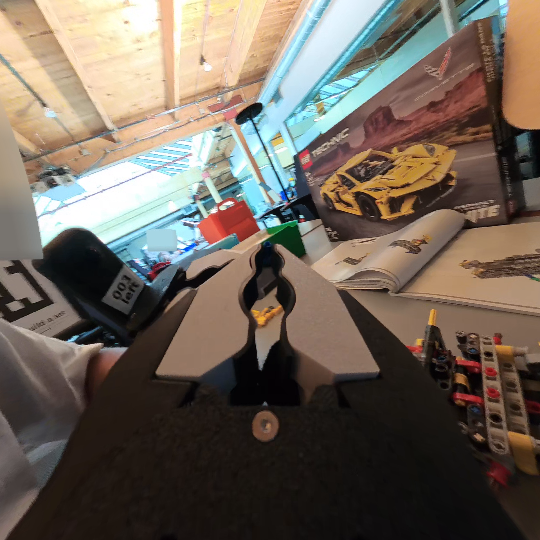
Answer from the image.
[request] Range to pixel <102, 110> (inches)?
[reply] 137.5
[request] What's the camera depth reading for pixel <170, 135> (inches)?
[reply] 192.1
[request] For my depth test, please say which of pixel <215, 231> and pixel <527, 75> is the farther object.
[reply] pixel <215, 231>
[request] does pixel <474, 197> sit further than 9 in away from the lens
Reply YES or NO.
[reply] YES
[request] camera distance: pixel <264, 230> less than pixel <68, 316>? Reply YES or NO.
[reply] NO
